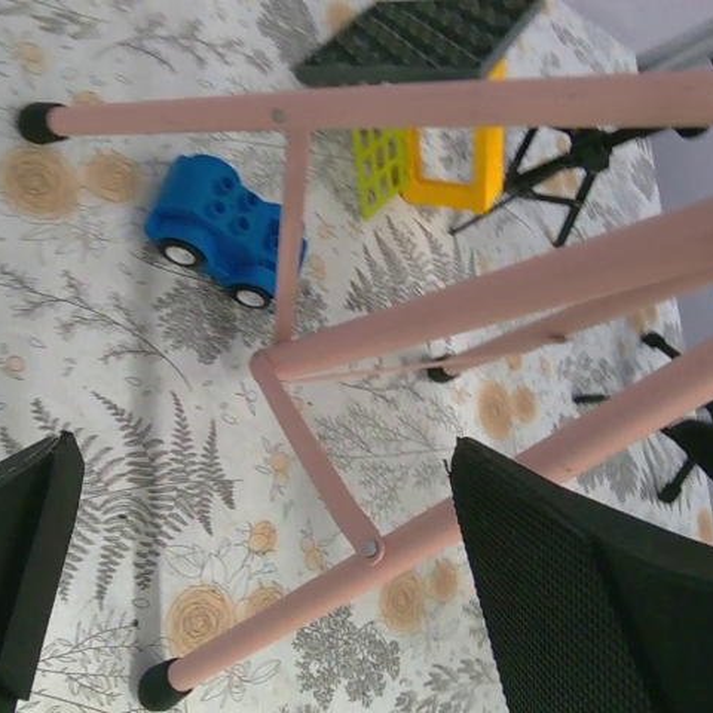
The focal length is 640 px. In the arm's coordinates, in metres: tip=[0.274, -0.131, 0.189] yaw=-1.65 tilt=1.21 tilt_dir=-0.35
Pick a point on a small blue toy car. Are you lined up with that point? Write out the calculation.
Small blue toy car: pixel (213, 226)
Going straight down, the gripper lands at: (37, 482)
Offset right in the picture ≈ 0.066 m
Offset up in the picture ≈ 0.130 m
Picture right, in the arm's axes = (cos(yaw), sin(yaw)) = (cos(-1.65), sin(-1.65)) = (-0.079, -0.997)
Picture up, in the arm's axes = (-sin(yaw), cos(yaw)) = (0.997, -0.079)
Move = offset right × picture right + offset up × picture up = 0.066 × (-0.079, -0.997) + 0.130 × (0.997, -0.079) = (0.124, -0.076) m
Target = tip + move = (0.274, -0.131) + (0.124, -0.076) = (0.398, -0.207) m
Distance to move = √(0.124² + (-0.076)²) = 0.145 m
Lined up (within 0.02 m)? 0.145 ≥ 0.02, so no
